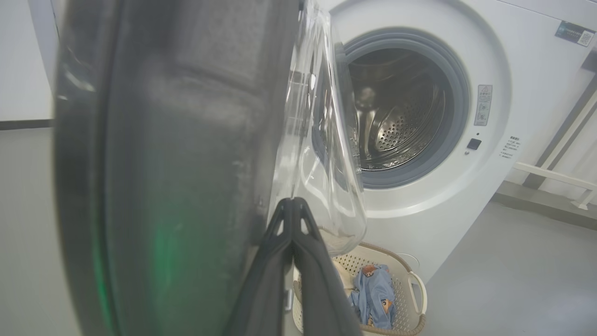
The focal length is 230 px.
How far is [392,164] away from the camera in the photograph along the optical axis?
55.4cm

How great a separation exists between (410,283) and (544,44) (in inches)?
21.35

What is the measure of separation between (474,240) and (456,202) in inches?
24.54

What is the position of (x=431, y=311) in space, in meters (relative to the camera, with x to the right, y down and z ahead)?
(0.374, 0.372, 0.643)

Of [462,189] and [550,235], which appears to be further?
[550,235]

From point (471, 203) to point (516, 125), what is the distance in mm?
189

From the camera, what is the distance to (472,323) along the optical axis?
2.074 ft

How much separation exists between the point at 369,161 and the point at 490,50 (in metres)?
0.306

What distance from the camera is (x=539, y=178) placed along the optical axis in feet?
4.684

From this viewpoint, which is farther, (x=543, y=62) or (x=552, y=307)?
(x=552, y=307)

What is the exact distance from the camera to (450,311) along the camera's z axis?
657 mm

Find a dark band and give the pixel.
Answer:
(23, 123)

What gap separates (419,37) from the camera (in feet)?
1.362

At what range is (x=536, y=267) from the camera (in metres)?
0.896

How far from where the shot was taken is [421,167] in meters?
0.532

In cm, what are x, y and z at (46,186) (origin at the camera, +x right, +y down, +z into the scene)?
(-87.3, 2.3, 75.7)

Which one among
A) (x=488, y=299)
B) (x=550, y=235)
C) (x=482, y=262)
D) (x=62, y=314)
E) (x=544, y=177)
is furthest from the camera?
(x=544, y=177)

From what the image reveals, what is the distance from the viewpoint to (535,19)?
1.177 ft
